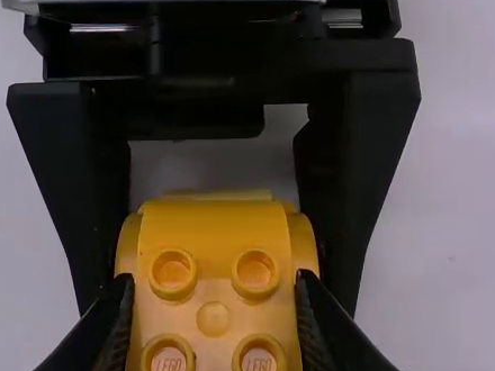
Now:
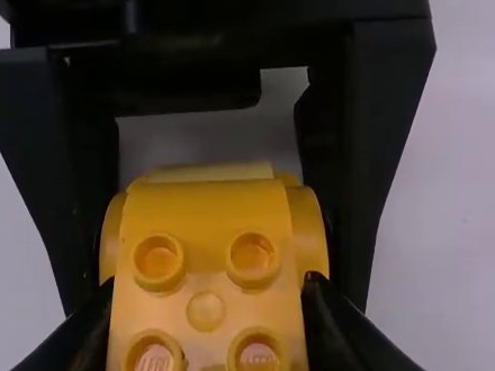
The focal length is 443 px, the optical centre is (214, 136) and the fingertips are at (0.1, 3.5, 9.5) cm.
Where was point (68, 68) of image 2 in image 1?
[94, 97]
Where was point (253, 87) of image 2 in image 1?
[258, 121]
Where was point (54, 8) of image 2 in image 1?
[83, 44]
